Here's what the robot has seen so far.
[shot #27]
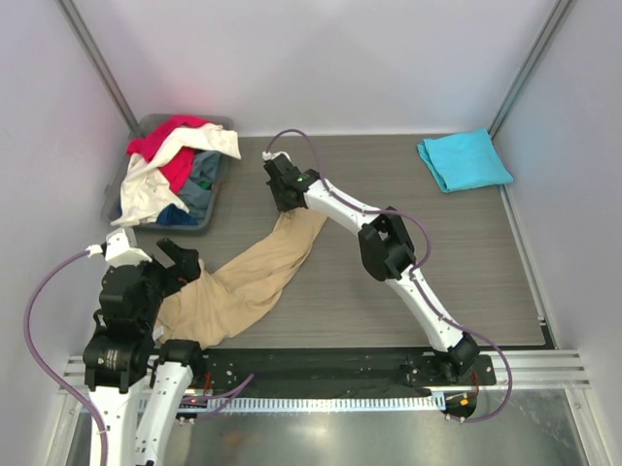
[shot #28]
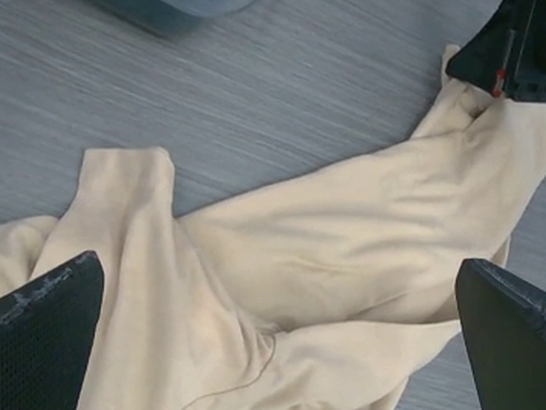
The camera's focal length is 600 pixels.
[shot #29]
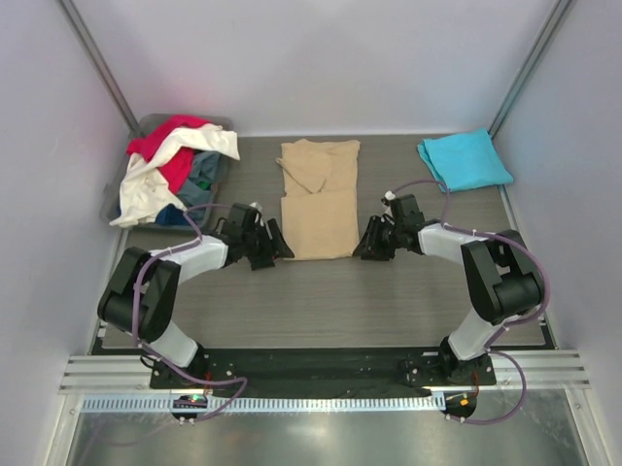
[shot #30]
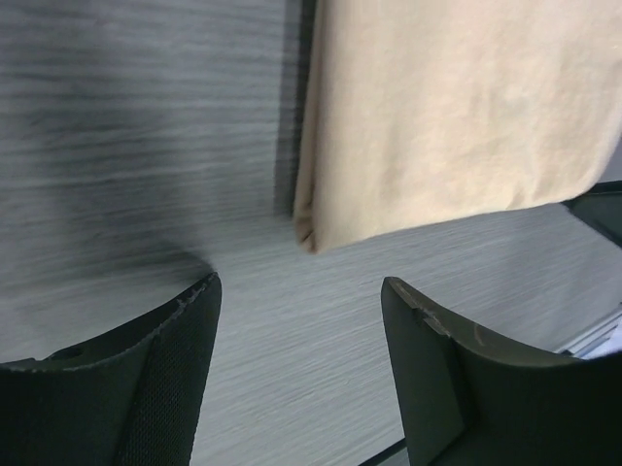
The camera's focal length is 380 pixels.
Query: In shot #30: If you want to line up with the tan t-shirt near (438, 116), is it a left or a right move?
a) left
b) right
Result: b) right
